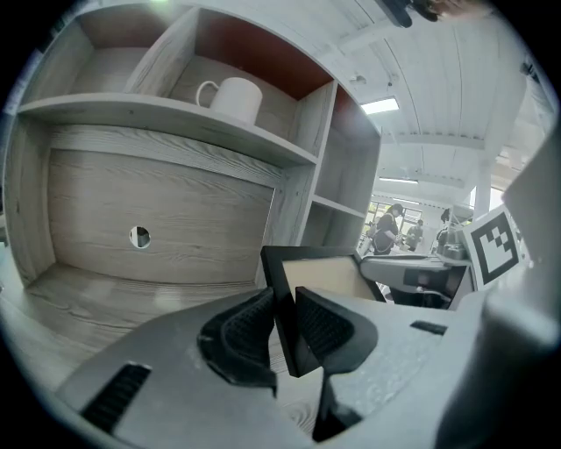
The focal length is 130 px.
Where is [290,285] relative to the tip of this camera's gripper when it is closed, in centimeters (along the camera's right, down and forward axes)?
(0.0, 0.2, 0.2)

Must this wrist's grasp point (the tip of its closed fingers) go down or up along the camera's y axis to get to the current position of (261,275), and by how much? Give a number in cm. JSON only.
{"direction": "down", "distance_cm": 8.9}

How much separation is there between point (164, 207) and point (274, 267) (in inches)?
10.54

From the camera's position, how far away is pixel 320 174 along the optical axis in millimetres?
411

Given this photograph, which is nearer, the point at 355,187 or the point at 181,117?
the point at 181,117

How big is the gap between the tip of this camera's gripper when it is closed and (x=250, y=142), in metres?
0.207

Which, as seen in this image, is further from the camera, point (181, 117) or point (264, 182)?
point (264, 182)

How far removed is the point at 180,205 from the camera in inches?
9.33

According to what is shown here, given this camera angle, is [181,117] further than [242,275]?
No

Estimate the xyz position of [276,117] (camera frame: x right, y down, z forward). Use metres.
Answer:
(-0.013, -0.272, 0.285)

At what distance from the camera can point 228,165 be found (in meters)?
0.254

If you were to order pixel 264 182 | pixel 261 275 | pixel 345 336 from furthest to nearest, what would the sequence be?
pixel 261 275
pixel 264 182
pixel 345 336

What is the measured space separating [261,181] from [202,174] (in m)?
0.133

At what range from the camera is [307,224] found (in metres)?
0.436

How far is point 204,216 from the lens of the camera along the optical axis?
0.270 metres

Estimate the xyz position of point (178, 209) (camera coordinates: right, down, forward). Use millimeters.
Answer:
(-217, -30, 236)

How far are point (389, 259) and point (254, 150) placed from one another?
272 millimetres

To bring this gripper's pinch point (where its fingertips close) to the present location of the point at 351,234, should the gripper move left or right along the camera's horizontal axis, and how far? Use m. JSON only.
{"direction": "right", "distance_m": 0.223}

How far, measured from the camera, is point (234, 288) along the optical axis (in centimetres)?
32.4

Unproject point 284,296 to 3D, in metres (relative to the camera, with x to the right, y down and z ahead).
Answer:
(0.002, 0.064, 0.106)

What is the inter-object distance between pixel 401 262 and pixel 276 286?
0.136 meters

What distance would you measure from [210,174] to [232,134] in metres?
0.119

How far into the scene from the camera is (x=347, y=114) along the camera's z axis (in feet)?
0.952

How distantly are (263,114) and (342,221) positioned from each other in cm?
40.4

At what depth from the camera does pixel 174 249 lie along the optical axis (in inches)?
9.84

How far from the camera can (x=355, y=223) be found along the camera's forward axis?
1.307ft

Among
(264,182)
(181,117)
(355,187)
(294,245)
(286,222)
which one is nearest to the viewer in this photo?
(181,117)
